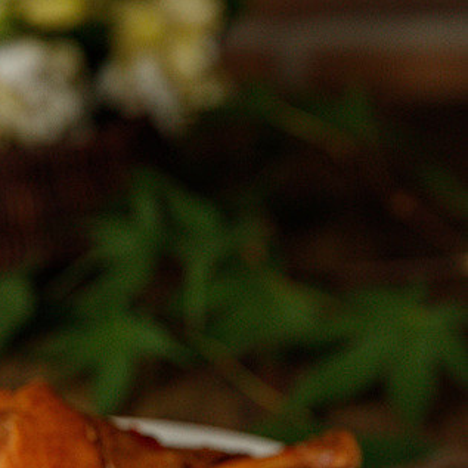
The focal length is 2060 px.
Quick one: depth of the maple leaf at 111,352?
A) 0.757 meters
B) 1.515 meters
A
